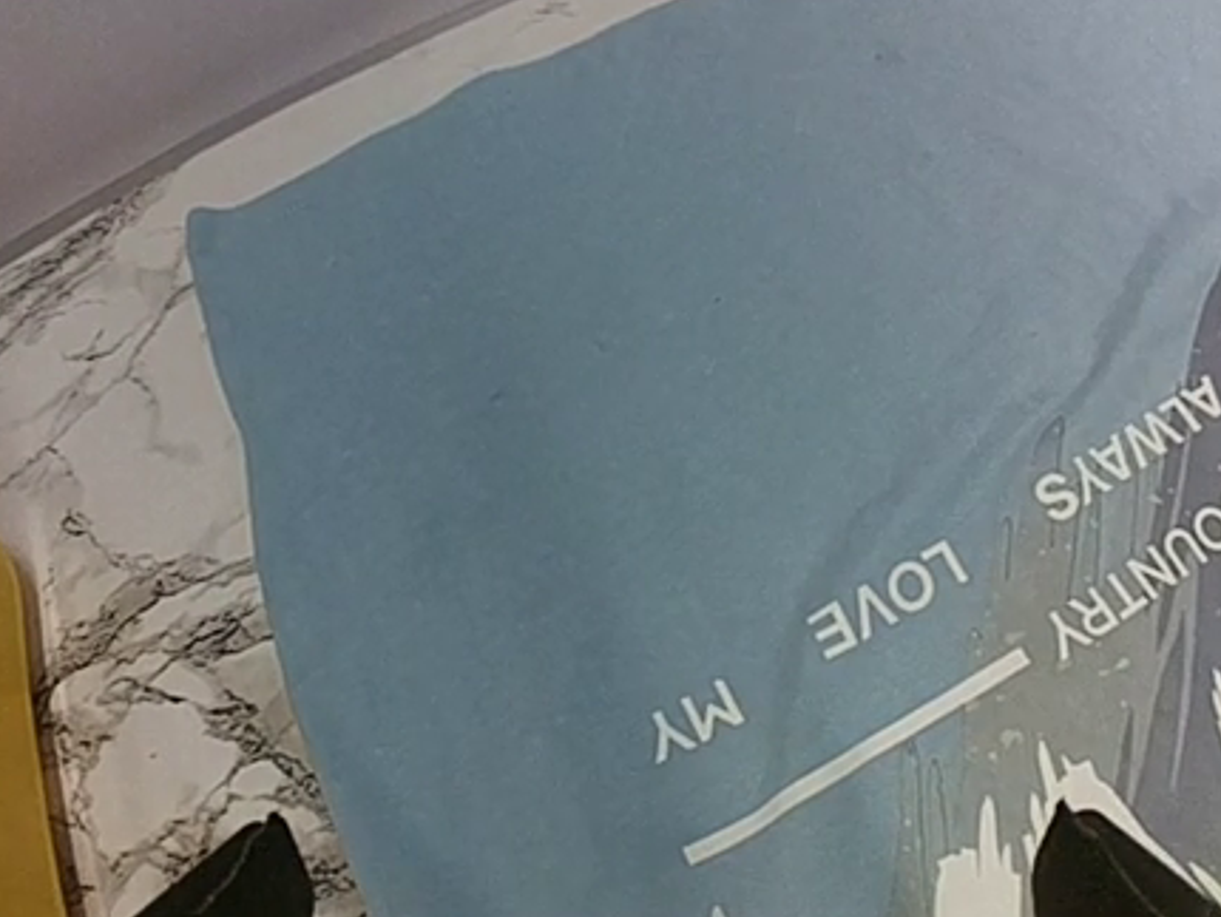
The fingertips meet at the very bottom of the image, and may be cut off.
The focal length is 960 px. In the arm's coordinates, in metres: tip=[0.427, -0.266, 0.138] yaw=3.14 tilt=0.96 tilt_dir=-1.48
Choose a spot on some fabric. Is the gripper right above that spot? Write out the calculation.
Fabric: pixel (893, 401)
Going straight down, the gripper lands at: (747, 887)
Error right in the picture ≈ 0.046 m
Error up in the picture ≈ 0.124 m
Picture right, in the arm's axes = (cos(yaw), sin(yaw)) = (cos(3.14), sin(3.14)) = (-1.000, 0.002)
Picture up, in the arm's axes = (-sin(yaw), cos(yaw)) = (-0.002, -1.000)
Move = error right · picture right + error up · picture up = 0.046 · (-1.000, 0.002) + 0.124 · (-0.002, -1.000) = (-0.046, -0.124) m
Goal = tip + move = (0.427, -0.266) + (-0.046, -0.124) = (0.381, -0.390) m
Distance to move = √((-0.046)² + (-0.124)²) = 0.132 m
Lined up (within 0.02 m)? 0.132 ≥ 0.02, so no
